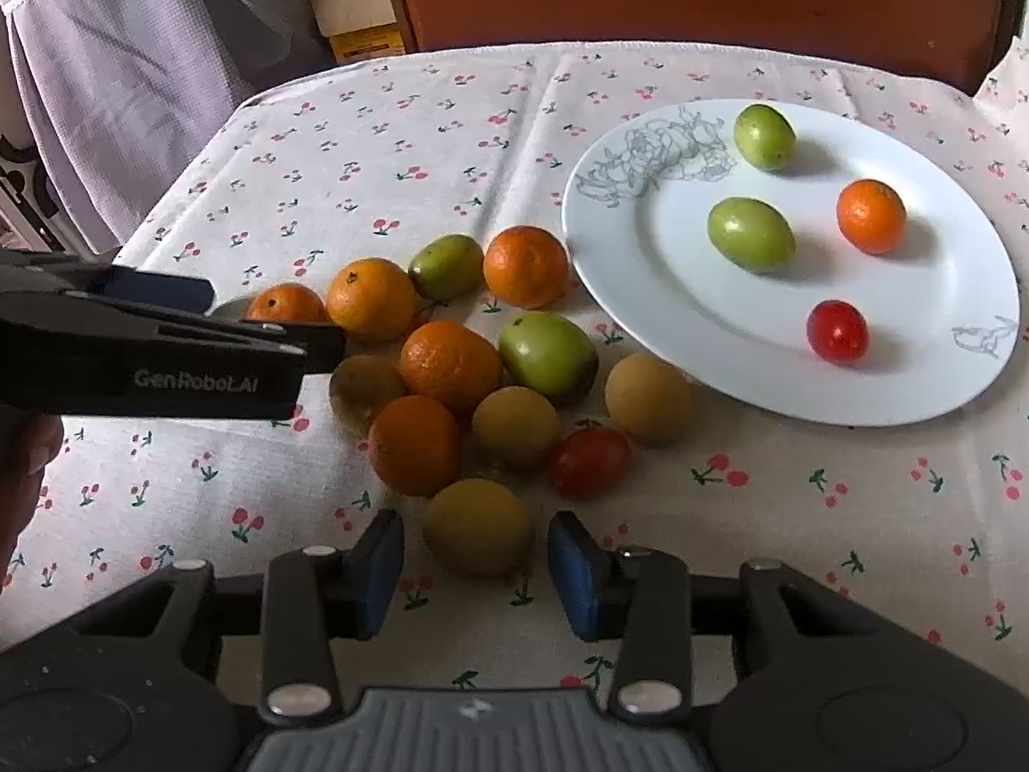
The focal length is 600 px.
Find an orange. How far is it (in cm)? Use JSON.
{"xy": [523, 267], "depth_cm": 21.5}
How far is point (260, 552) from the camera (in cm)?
18.6
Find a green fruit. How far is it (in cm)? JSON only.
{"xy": [546, 354], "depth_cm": 18.8}
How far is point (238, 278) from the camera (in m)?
0.28
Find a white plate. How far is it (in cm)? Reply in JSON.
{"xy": [937, 303], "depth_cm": 18.6}
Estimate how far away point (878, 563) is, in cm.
14.1
